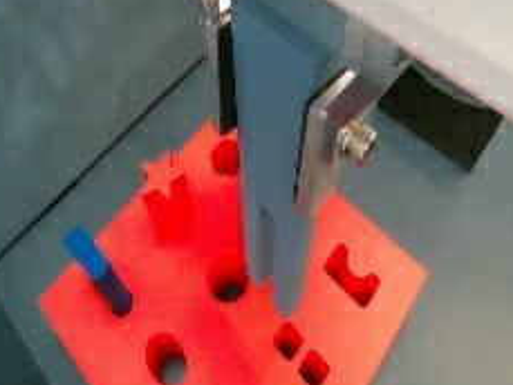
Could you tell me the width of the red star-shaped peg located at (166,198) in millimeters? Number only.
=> 36
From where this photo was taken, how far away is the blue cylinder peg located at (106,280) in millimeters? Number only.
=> 247
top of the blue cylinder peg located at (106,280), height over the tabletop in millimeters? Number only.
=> 101
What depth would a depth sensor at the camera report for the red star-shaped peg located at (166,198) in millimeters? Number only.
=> 267
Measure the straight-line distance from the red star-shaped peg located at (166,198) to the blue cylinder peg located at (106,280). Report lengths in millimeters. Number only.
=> 62
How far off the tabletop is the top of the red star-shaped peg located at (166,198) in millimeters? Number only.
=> 101
